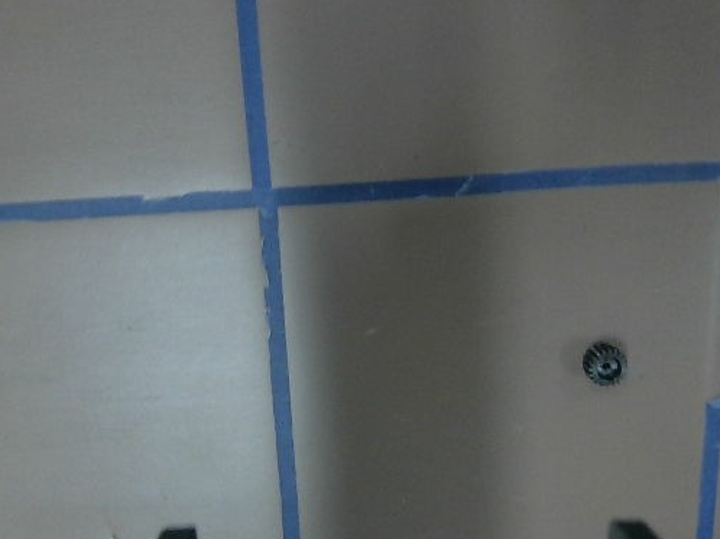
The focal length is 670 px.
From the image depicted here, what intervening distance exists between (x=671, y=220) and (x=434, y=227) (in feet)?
0.406

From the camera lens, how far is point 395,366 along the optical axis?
1.209ft

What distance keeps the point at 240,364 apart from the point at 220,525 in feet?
0.331

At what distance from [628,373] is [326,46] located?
238 mm

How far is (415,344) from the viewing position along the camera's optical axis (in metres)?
0.366

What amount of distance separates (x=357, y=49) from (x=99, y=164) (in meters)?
0.143

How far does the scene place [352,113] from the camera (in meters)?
0.341

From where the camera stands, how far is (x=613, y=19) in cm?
33.5

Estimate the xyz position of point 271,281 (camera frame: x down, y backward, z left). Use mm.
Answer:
(6, -358, 48)

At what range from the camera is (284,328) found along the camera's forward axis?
36.3 centimetres

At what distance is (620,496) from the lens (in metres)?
0.387

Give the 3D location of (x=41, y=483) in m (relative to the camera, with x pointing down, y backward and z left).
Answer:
(0.124, -0.379, 0.184)

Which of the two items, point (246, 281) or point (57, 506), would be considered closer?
point (246, 281)

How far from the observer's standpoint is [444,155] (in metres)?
0.346

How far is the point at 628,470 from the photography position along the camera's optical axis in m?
0.384

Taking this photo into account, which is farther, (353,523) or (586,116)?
(353,523)

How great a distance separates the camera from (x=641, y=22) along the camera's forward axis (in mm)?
335

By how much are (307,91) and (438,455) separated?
21.2cm

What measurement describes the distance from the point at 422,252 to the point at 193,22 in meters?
0.162

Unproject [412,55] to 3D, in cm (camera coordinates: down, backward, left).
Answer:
(-10.5, -33.6, -2.6)
